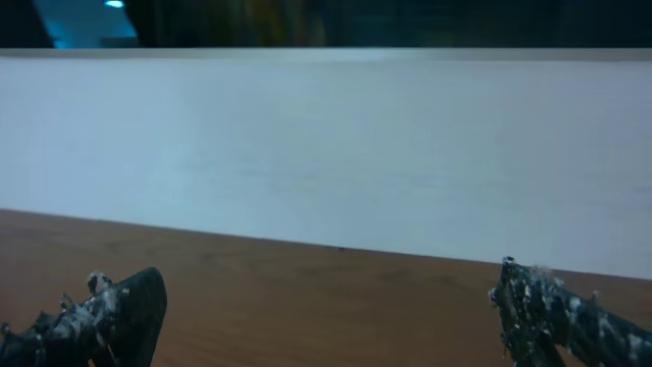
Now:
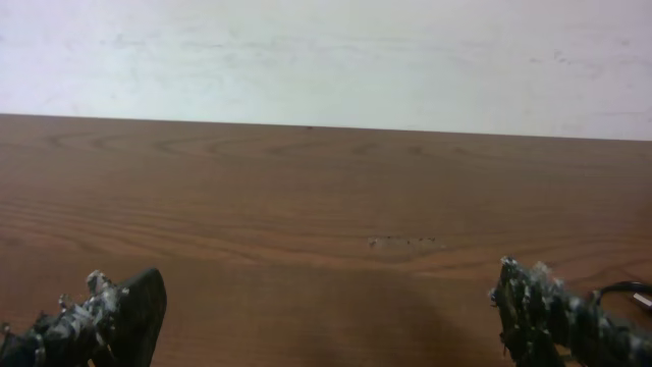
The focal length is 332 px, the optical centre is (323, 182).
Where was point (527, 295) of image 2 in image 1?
on the gripper
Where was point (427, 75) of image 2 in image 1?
[453, 208]
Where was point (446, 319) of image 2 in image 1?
out of view
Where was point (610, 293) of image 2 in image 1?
out of view
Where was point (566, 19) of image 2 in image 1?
[580, 166]
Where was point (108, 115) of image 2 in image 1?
[163, 226]
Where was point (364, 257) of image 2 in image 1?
out of view
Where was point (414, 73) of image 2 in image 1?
[441, 206]
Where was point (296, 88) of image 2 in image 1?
[332, 213]
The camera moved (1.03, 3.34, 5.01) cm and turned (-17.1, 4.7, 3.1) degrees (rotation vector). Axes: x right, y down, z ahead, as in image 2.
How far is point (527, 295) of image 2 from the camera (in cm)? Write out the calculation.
In image 1: it moves with the camera, so can't triangulate
Depth by eye ≈ 8.0 cm
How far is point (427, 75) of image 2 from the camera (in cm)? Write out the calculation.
In image 1: (453, 208)
Lens distortion: small
Corrected for the turn = (453, 208) rotated by (17.1, -4.7, -3.1) degrees = (424, 102)
Disparity in y = 102 − 75 = 27 px
Pixels from centre = 102 − 182 = -80 px
Depth = (focal length × move down − pixels from centre × move ahead) / disparity = (332 × 3.34 − (-80) × 5.01) / 27 = (1108.88 − (-400.8)) / 27 = 1509.68 / 27 = 55.9 cm
